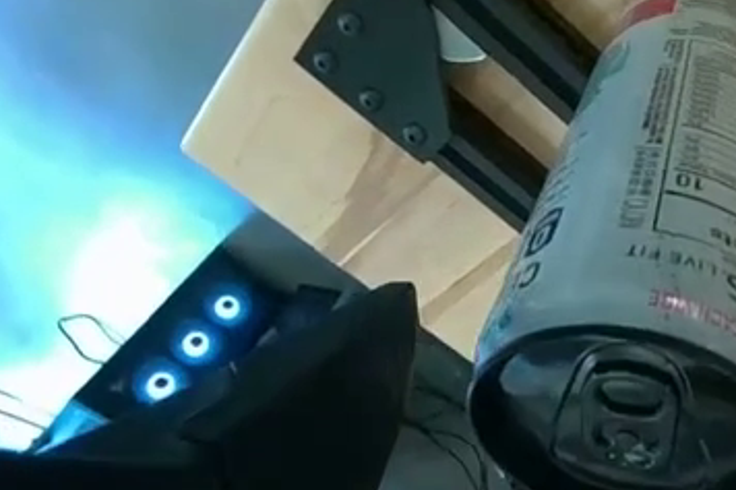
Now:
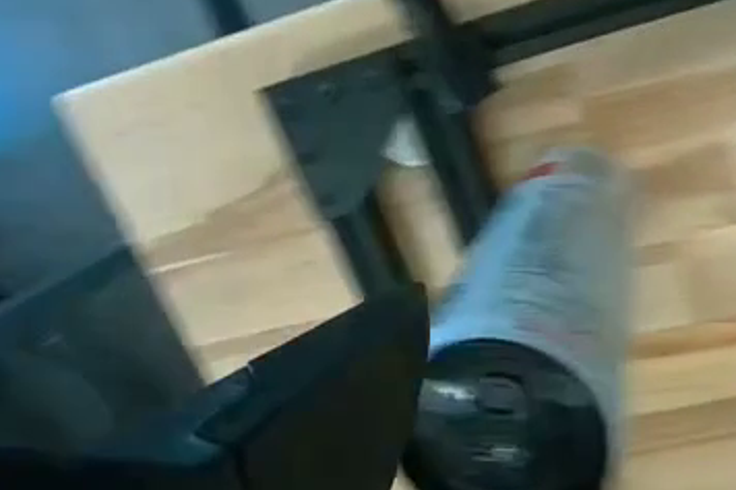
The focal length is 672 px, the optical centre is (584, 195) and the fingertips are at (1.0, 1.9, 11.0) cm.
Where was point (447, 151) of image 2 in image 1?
[503, 27]
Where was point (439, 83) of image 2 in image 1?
out of view
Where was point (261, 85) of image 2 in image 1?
[298, 49]
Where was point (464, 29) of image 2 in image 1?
out of view
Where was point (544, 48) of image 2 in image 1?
out of view
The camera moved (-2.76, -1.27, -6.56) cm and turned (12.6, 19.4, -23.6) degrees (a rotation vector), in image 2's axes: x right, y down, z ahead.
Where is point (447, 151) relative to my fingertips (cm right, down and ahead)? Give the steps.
Same point in image 1: (503, 27)
Lens distortion: small
Without the rotation = (503, 27) rotated by (-12.6, -19.4, 23.6) degrees = (317, 100)
Shift in x = 317 − 447 = -130 px
Pixels from centre = 317 − 584 = -267 px
Depth = (focal length × move right − pixels from centre × move ahead) ÷ shift = (672 × (-2.76) − (-267) × (-6.56)) ÷ (-130) = (-1854.72 − 1751.52) ÷ (-130) = -3606.24 ÷ (-130) = 27.7 cm
Right of the camera = (x − centre x) × depth ÷ focal length = (447 − 584) × 27.7 ÷ 672 = -5.6 cm
Down from the camera = (y − centre y) × depth ÷ focal length = (151 − 195) × 27.7 ÷ 672 = -1.8 cm
Offset = (right, down, depth) − fingertips = (-5.6, -1.8, 27.7) − (1.0, 1.9, 11.0) = (-6.6, -3.7, 16.7) cm
Between the fingers? no
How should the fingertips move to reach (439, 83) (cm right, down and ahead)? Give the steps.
Same point in image 1: out of view, so can't triangulate
Depth ≈ 26.1 cm
Right of the camera = (x − centre x) × depth ÷ focal length = (439 − 584) × 26.1 ÷ 672 = -5.6 cm
Down from the camera = (y − centre y) × depth ÷ focal length = (83 − 195) × 26.1 ÷ 672 = -4.4 cm
Offset = (right, down, depth) − fingertips = (-5.6, -4.4, 26.1) − (1.0, 1.9, 11.0) = (-6.6, -6.3, 15.1) cm
Between the fingers? no
